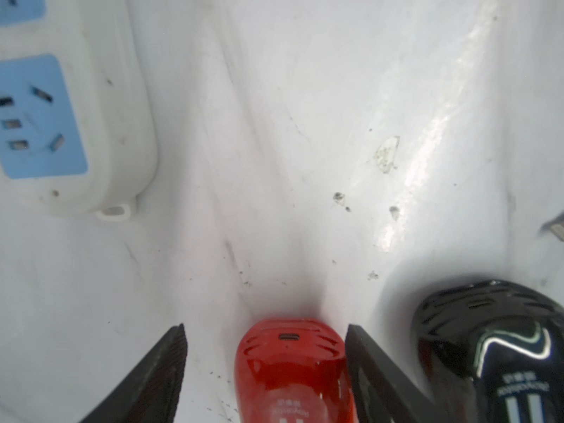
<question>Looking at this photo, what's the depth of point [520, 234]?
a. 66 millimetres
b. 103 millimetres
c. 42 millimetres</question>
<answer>b</answer>
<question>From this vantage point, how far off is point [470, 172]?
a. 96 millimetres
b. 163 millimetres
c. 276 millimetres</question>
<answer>a</answer>
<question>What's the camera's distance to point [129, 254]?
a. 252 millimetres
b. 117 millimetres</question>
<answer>b</answer>
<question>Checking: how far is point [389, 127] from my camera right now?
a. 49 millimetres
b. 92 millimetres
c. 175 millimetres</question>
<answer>b</answer>
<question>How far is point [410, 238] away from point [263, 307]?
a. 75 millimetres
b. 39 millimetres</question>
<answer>a</answer>
